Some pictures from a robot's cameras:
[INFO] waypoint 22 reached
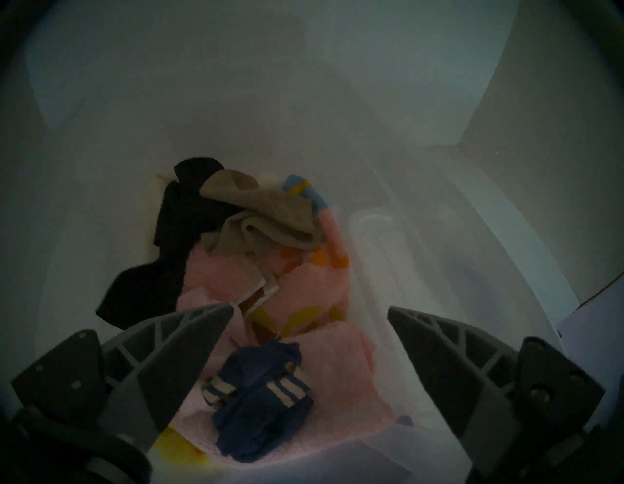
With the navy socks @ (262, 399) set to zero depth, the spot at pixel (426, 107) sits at 36.3 cm.
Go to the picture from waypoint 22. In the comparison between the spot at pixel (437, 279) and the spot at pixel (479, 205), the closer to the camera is the spot at pixel (437, 279).
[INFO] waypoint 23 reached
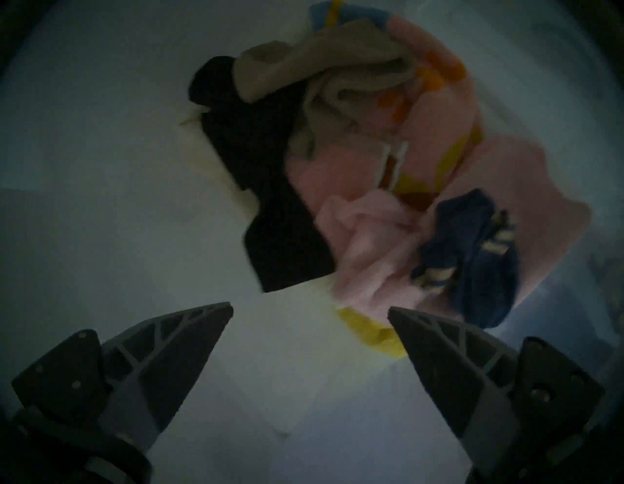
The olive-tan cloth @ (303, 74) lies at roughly 17.1 cm from the camera.
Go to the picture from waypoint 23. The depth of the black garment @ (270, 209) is 22.5 cm.
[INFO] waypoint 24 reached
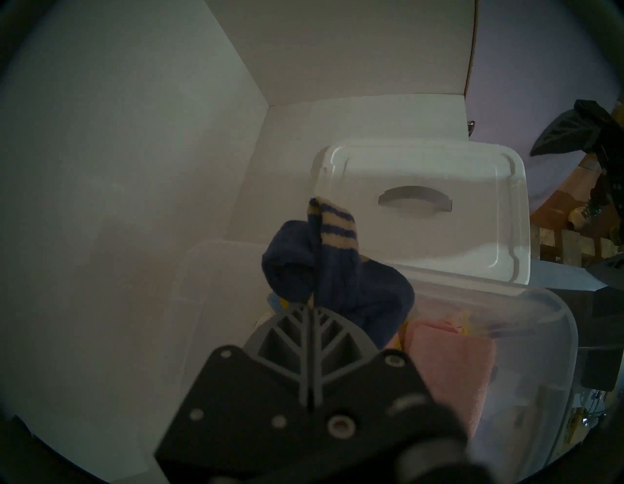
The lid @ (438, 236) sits 39.9 cm from the camera.
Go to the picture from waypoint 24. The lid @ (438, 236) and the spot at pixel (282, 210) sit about 32.1 cm from each other.
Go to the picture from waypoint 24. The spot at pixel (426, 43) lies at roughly 40.8 cm from the camera.
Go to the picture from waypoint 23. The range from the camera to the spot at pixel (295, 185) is 21.5 cm.
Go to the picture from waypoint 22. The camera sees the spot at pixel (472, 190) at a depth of 52.0 cm.
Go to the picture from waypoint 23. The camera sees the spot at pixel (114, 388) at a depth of 4.7 cm.
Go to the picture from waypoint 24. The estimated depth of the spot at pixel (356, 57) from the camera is 48.2 cm.
